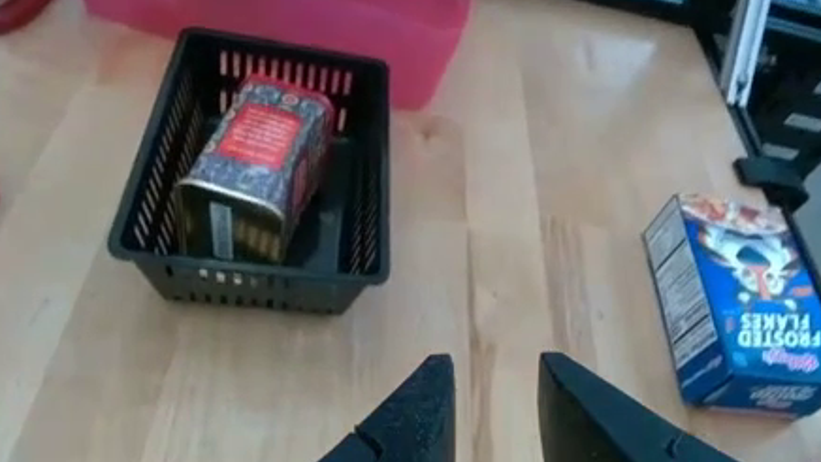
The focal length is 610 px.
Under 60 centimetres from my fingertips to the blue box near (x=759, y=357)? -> yes
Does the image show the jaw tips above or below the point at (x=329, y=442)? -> In the image, the jaw tips are above the point at (x=329, y=442).
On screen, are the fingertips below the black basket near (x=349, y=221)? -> Yes.
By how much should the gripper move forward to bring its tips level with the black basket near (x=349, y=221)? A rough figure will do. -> 9 inches ahead.
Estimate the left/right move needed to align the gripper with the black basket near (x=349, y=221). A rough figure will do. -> Best guess: 2 inches left.
